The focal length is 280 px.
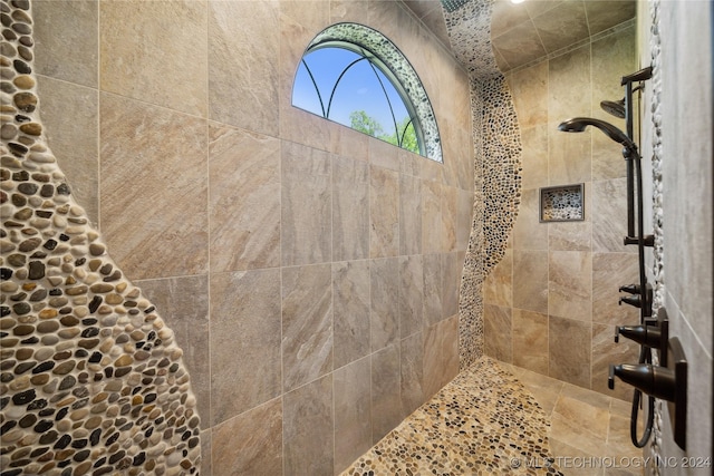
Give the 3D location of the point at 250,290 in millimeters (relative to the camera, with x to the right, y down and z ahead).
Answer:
(-445, 219, 1168)

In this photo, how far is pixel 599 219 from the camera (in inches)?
89.6

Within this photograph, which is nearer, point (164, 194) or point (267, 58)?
point (164, 194)

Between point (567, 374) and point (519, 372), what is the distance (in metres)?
0.37

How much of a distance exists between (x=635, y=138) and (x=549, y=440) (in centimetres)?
230

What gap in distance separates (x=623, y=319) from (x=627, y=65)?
1.98m

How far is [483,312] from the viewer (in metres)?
2.95

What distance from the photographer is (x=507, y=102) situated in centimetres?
279

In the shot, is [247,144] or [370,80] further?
[370,80]

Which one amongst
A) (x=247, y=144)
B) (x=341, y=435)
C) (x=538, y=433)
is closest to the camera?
(x=247, y=144)

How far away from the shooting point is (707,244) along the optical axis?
0.29 m

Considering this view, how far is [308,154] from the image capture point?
1.38 metres

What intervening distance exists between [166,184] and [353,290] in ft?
3.36

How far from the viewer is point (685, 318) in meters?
0.47

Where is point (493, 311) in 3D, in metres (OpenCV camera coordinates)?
(1.41, 0.76, 2.89)

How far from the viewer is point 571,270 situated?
2412 mm

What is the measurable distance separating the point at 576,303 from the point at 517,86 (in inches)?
82.6

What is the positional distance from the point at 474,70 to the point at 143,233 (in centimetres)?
307

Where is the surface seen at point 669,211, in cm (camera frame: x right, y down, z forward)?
(72, -6, 64)

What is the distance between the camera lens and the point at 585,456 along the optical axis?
1635 mm

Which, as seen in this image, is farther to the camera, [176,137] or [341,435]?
[341,435]

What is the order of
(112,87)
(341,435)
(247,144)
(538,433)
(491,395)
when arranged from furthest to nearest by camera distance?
1. (491,395)
2. (538,433)
3. (341,435)
4. (247,144)
5. (112,87)

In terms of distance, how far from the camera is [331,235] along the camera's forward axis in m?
1.50
